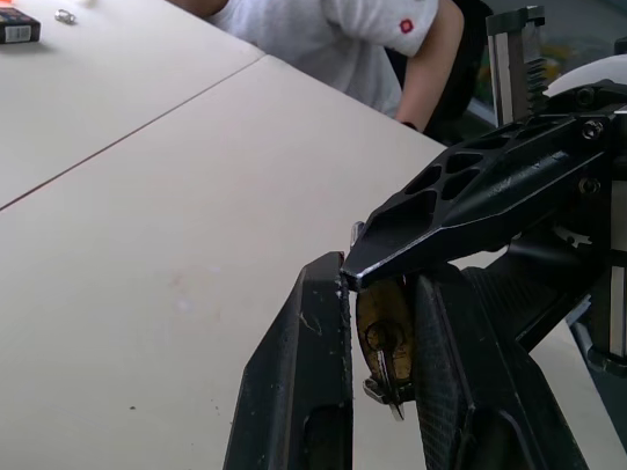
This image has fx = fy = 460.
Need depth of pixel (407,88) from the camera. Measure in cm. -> 78.7 centimeters
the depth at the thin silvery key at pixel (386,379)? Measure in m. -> 0.088 meters
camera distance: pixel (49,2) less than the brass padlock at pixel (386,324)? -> No
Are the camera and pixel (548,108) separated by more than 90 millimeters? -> Yes
